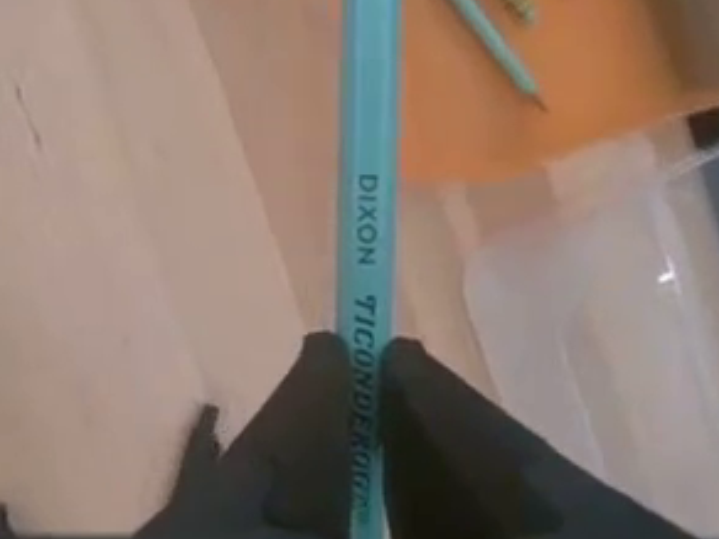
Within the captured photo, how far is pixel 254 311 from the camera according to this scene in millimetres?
315

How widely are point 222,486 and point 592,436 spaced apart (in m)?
0.348

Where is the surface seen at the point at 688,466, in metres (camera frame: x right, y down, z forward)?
(0.164, 0.099, 0.417)

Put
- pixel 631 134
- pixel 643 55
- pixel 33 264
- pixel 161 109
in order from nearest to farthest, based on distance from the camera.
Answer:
pixel 33 264
pixel 161 109
pixel 631 134
pixel 643 55

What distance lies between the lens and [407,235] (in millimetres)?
351

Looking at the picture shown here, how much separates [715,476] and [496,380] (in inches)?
5.72

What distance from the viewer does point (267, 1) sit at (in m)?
0.326

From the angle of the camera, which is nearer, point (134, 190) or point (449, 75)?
point (134, 190)

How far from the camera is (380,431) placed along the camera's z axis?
101mm

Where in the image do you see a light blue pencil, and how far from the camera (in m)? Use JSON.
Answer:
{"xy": [360, 143], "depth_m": 0.098}

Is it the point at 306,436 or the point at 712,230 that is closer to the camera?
the point at 306,436

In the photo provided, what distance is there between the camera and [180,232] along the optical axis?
302 millimetres

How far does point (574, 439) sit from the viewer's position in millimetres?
383

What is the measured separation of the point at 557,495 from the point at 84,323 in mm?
245

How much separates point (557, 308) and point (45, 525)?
242 mm

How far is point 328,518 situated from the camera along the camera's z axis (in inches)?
2.49

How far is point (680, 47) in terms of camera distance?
1.363ft

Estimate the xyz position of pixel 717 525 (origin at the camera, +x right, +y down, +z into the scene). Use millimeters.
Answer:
(181, 130, 422)
